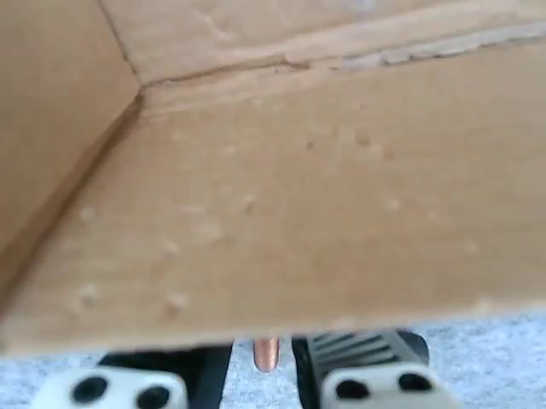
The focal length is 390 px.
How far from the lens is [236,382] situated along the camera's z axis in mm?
167

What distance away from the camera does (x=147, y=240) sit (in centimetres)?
5.5

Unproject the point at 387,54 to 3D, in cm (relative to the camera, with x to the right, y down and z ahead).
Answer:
(2.4, -2.9, 7.7)

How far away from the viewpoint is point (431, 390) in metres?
0.071

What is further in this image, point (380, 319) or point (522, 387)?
point (522, 387)

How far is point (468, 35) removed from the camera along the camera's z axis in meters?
0.076

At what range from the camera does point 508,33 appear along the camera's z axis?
2.95 inches

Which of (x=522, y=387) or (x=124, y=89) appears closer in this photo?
(x=124, y=89)

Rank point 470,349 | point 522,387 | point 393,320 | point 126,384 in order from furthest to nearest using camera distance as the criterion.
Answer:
point 522,387 > point 470,349 > point 126,384 > point 393,320

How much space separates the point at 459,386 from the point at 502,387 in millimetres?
20

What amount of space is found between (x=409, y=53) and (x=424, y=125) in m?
0.023

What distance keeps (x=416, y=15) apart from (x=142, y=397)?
0.288 ft

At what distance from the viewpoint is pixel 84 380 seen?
7.3cm

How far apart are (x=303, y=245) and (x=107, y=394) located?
49 millimetres

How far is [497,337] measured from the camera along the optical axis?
0.130 meters

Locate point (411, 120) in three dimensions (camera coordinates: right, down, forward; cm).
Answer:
(2.4, -1.3, 6.4)

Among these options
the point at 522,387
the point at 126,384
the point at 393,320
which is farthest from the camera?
the point at 522,387

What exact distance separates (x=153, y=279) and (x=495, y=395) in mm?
173

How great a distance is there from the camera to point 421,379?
0.244ft

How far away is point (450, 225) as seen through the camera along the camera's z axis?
0.046m

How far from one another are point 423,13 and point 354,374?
0.231 ft

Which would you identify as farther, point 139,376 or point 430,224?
point 139,376

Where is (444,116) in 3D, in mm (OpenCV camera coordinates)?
(29, -14, 63)
